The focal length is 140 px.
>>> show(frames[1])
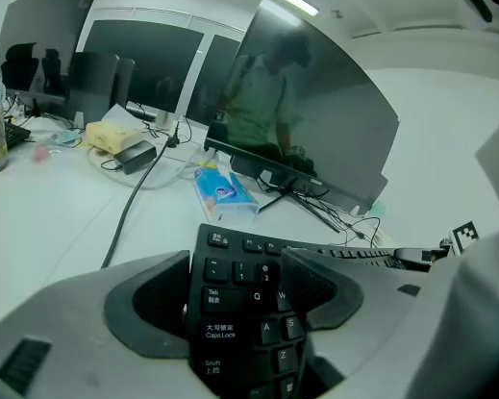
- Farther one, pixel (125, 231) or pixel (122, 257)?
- pixel (125, 231)
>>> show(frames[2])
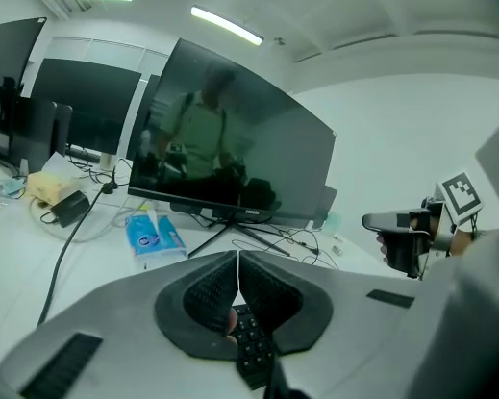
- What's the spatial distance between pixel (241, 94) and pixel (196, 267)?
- 35.0 centimeters
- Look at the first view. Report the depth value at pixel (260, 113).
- 25.7 centimeters
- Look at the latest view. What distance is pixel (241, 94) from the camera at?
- 28.5 centimeters
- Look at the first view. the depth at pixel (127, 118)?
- 29.1 centimeters
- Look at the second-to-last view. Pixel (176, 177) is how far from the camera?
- 31.4 centimeters
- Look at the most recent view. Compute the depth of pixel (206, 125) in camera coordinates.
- 26.9 centimeters
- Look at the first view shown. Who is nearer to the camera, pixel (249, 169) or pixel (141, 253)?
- pixel (141, 253)
